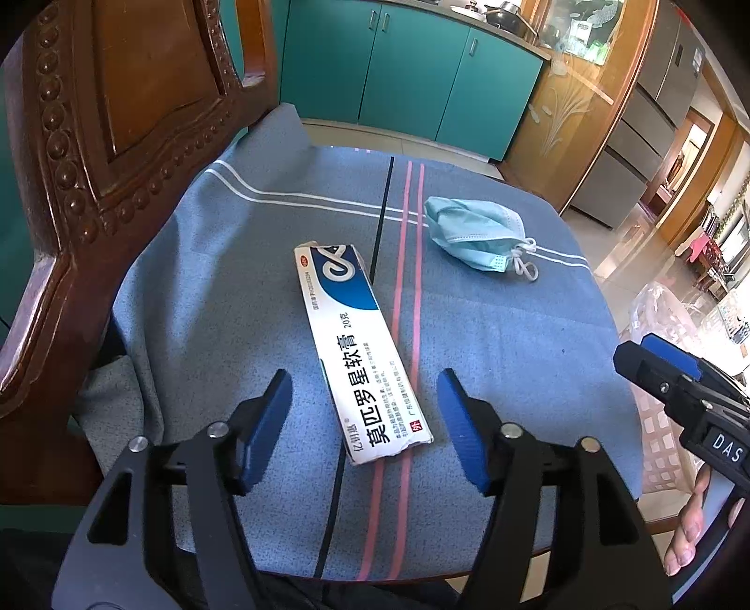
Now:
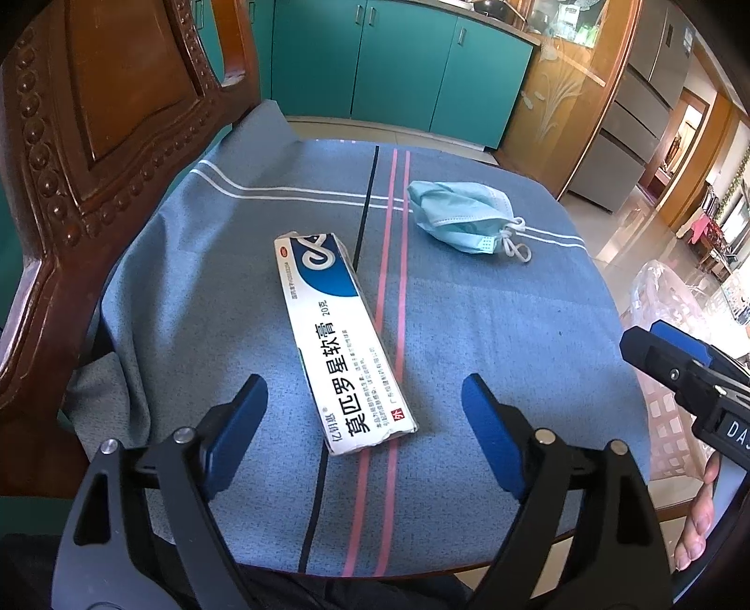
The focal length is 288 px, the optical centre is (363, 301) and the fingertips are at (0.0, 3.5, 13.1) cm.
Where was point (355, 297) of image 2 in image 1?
[375, 311]
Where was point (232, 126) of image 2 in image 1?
[249, 128]
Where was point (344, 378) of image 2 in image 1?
[365, 390]
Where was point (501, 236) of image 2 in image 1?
[513, 255]
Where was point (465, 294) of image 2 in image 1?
[475, 310]
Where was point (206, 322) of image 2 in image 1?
[220, 327]
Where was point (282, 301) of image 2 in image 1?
[302, 311]
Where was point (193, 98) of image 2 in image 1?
[215, 96]
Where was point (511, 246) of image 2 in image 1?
[520, 265]
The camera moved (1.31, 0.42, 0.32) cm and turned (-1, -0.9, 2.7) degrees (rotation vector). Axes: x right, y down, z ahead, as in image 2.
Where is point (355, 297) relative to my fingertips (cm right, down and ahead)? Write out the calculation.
In image 1: (375, 311)
Lens distortion: small
With the camera's turn undone = (375, 311) rotated by (1, 0.9, -2.7) degrees = (380, 305)
Parallax in x = 380 - 355 = 25 px
Pixels from centre = 380 - 363 = 17 px
Depth = (focal length * move right - pixels from centre * move ahead) / parallax = (288 * 1.31 - 17 * 0.32) / 25 = (377.28 - 5.44) / 25 = 371.84 / 25 = 14.9 cm
Right of the camera = (x - centre x) * depth / focal length = (355 - 363) * 14.9 / 288 = -0.4 cm
Down from the camera = (y - centre y) * depth / focal length = (297 - 301) * 14.9 / 288 = -0.2 cm
From the fingertips = (right, down, depth) - fingertips = (-0.4, -0.2, 14.9) - (0.0, 3.5, 13.1) = (-0.4, -3.7, 1.8) cm
Is that point where the fingertips would close? no
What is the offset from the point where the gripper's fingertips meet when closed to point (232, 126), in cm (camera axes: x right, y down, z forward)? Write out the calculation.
In image 1: (249, 128)
Lens distortion: too large to triangulate
Depth ≈ 22.8 cm
Right of the camera ≈ -13.1 cm
Down from the camera ≈ -17.5 cm
From the fingertips = (right, down, depth) - fingertips = (-13.1, -17.5, 22.8) - (0.0, 3.5, 13.1) = (-13.1, -21.0, 9.7) cm
Is that point where the fingertips would close? no
